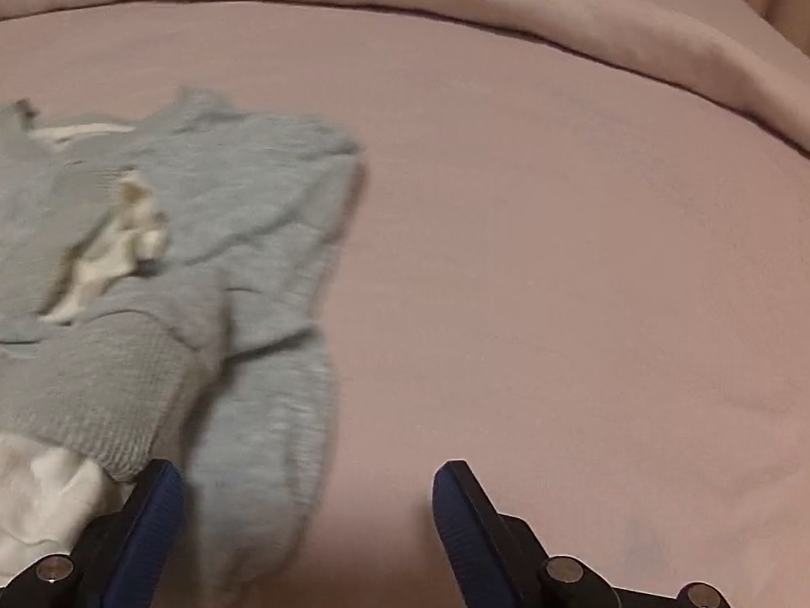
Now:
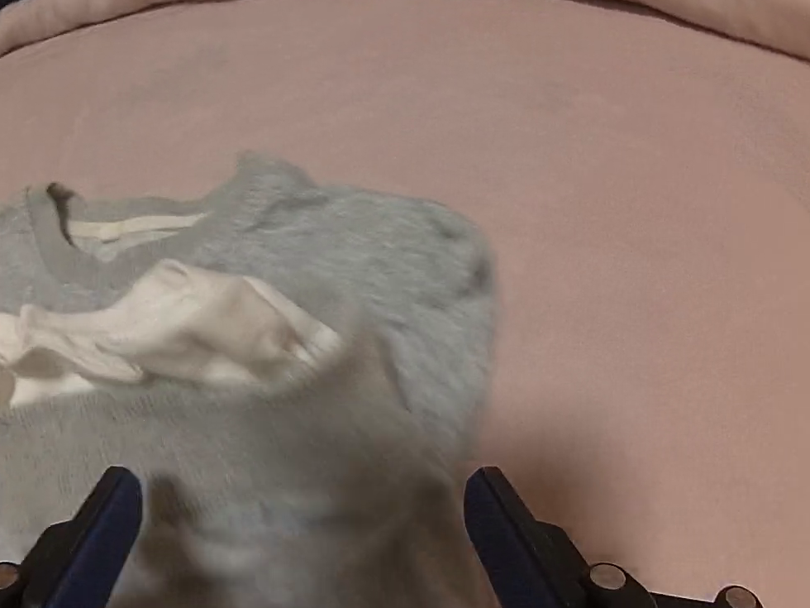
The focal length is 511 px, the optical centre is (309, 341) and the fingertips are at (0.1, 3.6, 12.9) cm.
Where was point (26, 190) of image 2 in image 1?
out of view
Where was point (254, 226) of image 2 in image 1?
[183, 129]
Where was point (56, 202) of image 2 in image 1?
[22, 115]
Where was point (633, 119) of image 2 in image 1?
[495, 98]
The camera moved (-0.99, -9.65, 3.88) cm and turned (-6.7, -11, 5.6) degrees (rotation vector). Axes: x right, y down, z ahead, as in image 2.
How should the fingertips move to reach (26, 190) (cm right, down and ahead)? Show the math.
In image 1: out of view, so can't triangulate
Depth by eye ≈ 27.4 cm
Right of the camera ≈ -17.7 cm
Down from the camera ≈ -9.4 cm
From the fingertips = (right, down, depth) − fingertips = (-17.7, -9.4, 27.4) − (0.1, 3.6, 12.9) = (-17.8, -13.0, 14.5) cm
Between the fingers? no
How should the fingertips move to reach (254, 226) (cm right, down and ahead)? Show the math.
In image 1: (183, 129)
Lens distortion: too large to triangulate
Depth by eye ≈ 22.4 cm
Right of the camera = (x − centre x) × depth ÷ focal length = (254 − 309) × 22.4 ÷ 511 = -2.4 cm
Down from the camera = (y − centre y) × depth ÷ focal length = (226 − 341) × 22.4 ÷ 511 = -5.0 cm
From the fingertips = (right, down, depth) − fingertips = (-2.4, -5.0, 22.4) − (0.1, 3.6, 12.9) = (-2.5, -8.6, 9.5) cm
Between the fingers? no
